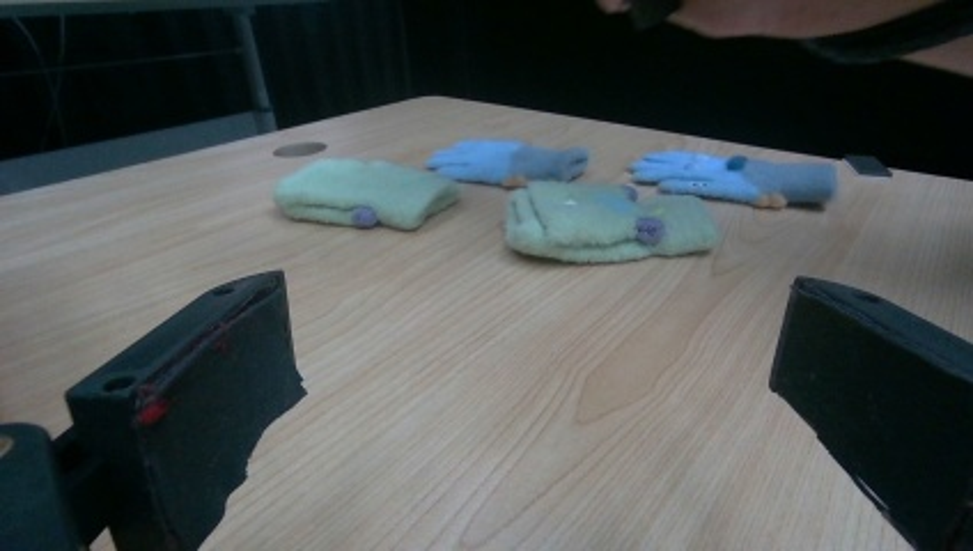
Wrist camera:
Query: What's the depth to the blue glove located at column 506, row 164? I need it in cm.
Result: It's roughly 38.5cm from the lens.
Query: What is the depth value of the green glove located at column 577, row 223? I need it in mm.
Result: Looks like 260mm.
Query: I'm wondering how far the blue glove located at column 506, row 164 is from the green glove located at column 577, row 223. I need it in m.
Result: Close to 0.141m.
